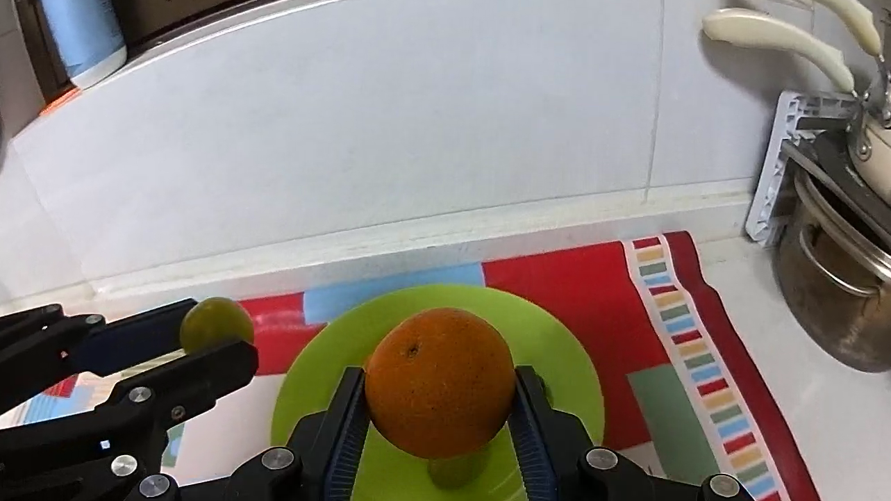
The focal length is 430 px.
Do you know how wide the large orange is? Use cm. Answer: 3.9
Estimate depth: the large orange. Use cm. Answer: 9.9
